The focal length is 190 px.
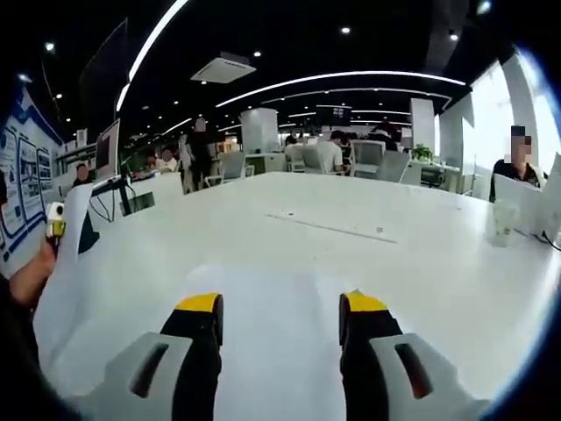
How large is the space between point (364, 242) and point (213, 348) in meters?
0.279

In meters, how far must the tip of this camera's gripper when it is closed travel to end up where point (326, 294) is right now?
0.079

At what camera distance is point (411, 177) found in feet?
7.557

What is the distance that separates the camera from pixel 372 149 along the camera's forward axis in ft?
6.069

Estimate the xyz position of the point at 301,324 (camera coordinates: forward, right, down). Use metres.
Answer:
(0.150, 0.019, 0.105)

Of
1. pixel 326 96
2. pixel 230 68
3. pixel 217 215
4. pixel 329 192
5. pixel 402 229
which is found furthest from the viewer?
pixel 326 96

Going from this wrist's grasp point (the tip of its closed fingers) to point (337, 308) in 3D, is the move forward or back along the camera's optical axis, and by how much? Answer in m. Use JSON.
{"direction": "forward", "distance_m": 0.037}

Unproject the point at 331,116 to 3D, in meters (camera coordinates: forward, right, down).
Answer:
(2.550, 0.801, -1.521)

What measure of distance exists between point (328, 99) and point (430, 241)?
20.524ft

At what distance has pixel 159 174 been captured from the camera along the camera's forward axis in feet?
5.862

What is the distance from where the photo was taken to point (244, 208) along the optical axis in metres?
0.486

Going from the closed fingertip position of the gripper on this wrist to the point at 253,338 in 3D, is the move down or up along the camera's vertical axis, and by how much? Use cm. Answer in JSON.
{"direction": "down", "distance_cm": 5.7}

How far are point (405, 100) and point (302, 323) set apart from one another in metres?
6.765

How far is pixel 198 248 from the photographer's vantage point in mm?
294

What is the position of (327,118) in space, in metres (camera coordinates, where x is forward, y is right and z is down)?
(2.588, 0.735, -1.485)

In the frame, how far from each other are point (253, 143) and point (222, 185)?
5543 mm

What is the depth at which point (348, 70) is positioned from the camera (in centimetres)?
285.2

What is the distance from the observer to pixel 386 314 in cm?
7.0

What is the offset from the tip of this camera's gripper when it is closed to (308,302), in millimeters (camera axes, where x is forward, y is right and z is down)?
(51, 18, 40)

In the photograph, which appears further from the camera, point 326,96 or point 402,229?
point 326,96

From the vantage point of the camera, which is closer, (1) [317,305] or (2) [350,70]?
(1) [317,305]

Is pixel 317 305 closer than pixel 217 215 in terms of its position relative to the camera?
Yes

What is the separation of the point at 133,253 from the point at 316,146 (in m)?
2.203

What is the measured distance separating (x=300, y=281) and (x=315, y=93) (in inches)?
235.20

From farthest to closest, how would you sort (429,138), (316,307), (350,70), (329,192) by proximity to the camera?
(429,138), (350,70), (329,192), (316,307)

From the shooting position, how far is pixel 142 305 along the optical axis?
0.512ft

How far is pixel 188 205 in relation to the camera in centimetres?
54.2
